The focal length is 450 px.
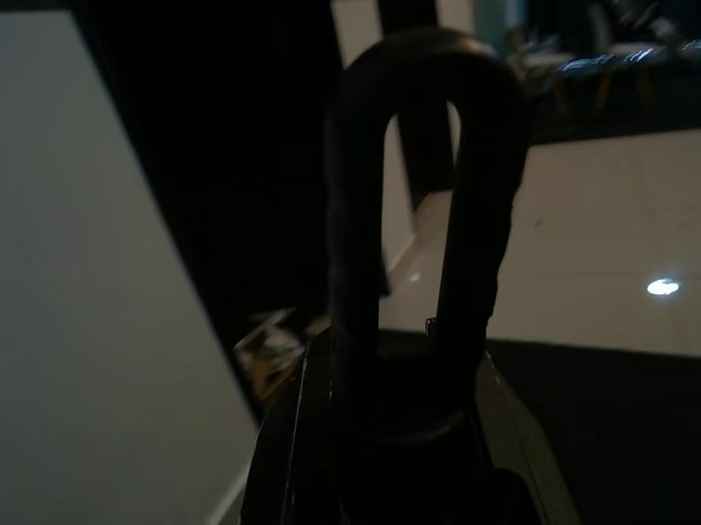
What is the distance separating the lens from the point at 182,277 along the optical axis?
31.30 inches

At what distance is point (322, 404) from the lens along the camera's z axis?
0.07 m

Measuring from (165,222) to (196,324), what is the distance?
199 millimetres

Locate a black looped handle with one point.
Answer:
(422, 219)

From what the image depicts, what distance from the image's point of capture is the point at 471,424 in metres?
0.07

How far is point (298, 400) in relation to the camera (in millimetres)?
73

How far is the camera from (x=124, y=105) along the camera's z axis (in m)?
0.68

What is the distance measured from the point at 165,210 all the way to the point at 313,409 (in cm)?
75.6

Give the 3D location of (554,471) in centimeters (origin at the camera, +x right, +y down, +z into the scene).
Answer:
(3.1, 3.3, 6.6)

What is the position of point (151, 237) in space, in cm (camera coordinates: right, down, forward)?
(-32.5, -2.7, 73.9)

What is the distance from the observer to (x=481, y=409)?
0.07 m

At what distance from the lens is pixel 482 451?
6.9cm

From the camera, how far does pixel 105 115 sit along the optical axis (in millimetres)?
658
